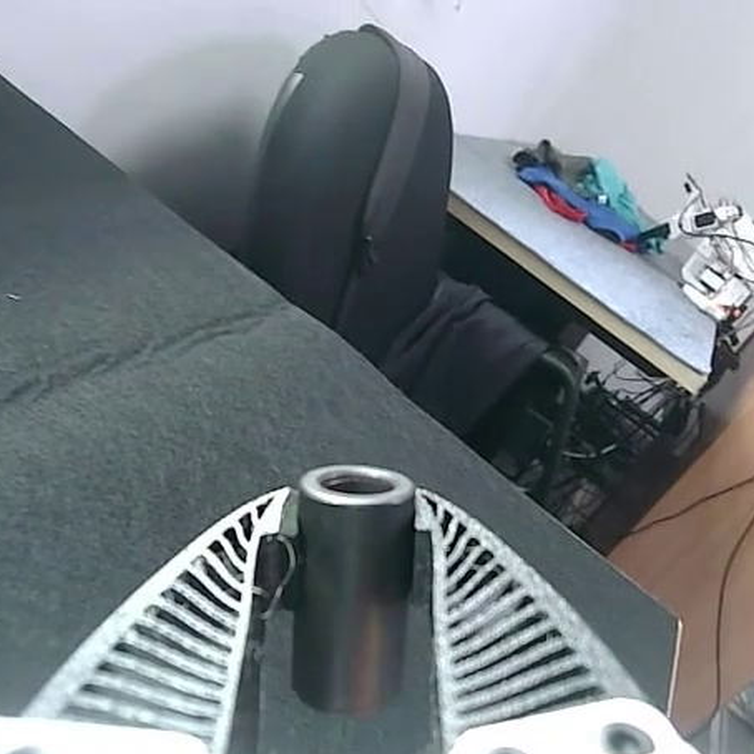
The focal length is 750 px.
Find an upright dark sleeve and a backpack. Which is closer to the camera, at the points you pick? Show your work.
Upright dark sleeve: at (352, 583), depth ~ 11.9 cm
Backpack: at (356, 168), depth ~ 60.8 cm
Depths: 11.9 < 60.8
Closer: upright dark sleeve
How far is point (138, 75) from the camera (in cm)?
67.9
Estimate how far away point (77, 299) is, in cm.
37.2
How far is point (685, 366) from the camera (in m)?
0.778
